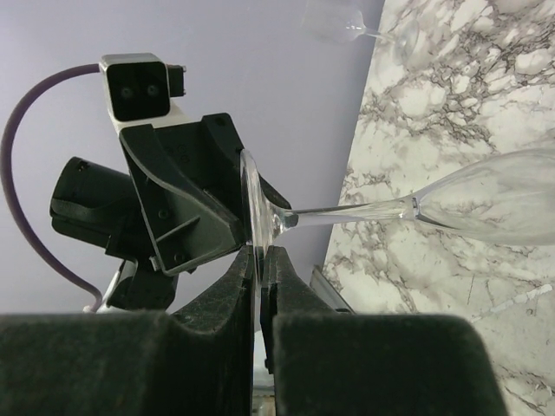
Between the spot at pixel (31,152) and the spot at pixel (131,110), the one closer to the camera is the spot at pixel (131,110).
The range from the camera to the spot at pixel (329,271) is 0.70 meters.
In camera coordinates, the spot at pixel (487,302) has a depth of 0.32 meters.
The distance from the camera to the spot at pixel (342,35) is 0.53 meters.
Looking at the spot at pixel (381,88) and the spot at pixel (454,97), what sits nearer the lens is the spot at pixel (454,97).
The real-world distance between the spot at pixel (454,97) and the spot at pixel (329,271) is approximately 0.41 meters.
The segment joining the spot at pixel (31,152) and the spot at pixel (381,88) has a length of 0.65 meters.
